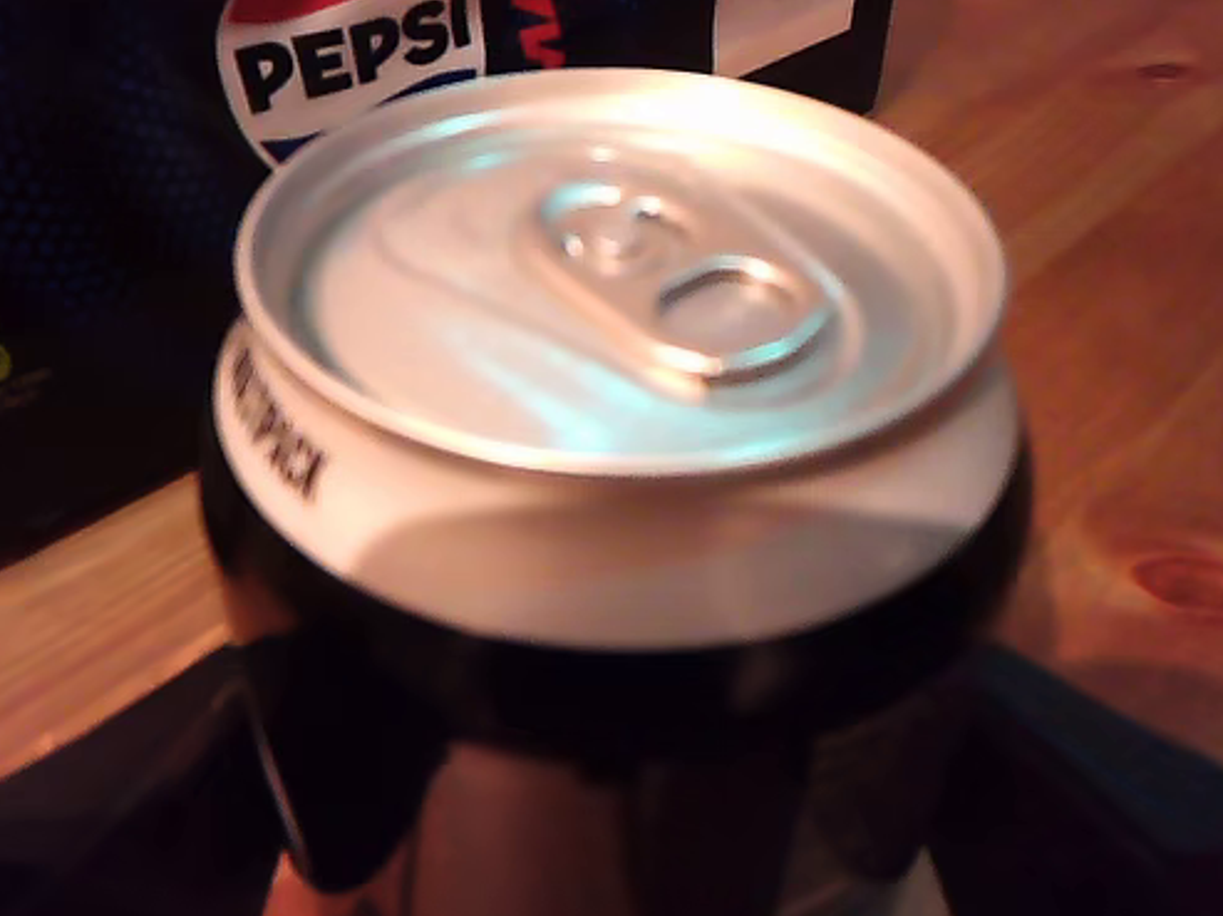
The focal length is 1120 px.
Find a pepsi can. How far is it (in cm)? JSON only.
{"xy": [621, 480], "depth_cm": 6.1}
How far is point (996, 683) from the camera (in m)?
0.103
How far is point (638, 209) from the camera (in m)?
0.083
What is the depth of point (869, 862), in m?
0.083
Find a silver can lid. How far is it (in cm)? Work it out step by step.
Position in the image: (621, 274)
Endpoints: (239, 273), (1005, 273)
Apparent size = 1005 - 239 = 766 px
True size ~ 5.2 cm
Depth = focal length * true size / apparent size = 1120 * 5.2 / 766 = 7.6 cm
